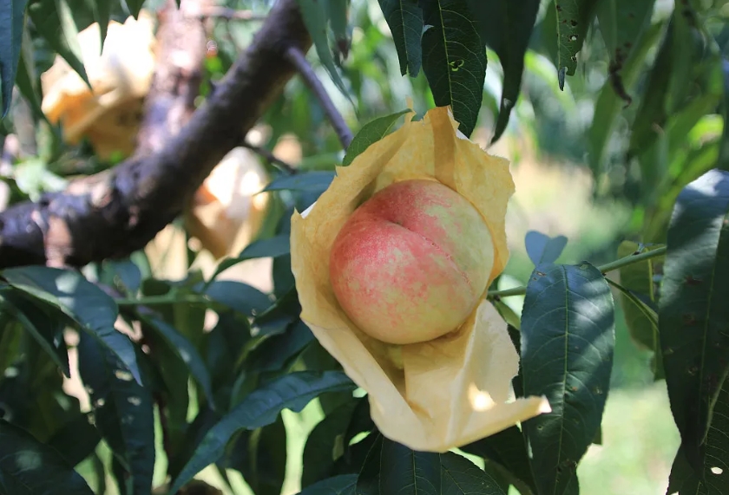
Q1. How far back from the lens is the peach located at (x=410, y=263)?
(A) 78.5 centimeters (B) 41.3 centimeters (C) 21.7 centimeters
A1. (B)

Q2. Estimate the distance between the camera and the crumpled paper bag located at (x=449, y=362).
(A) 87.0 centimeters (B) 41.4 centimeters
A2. (B)

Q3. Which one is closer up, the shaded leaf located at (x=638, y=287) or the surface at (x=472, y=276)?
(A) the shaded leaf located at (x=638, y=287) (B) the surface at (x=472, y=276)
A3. (B)

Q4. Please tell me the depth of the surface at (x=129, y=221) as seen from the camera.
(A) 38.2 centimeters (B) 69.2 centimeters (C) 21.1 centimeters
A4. (B)

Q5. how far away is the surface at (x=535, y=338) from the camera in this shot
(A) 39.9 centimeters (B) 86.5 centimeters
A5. (A)

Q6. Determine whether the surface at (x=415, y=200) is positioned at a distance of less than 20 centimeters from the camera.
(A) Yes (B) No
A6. (B)

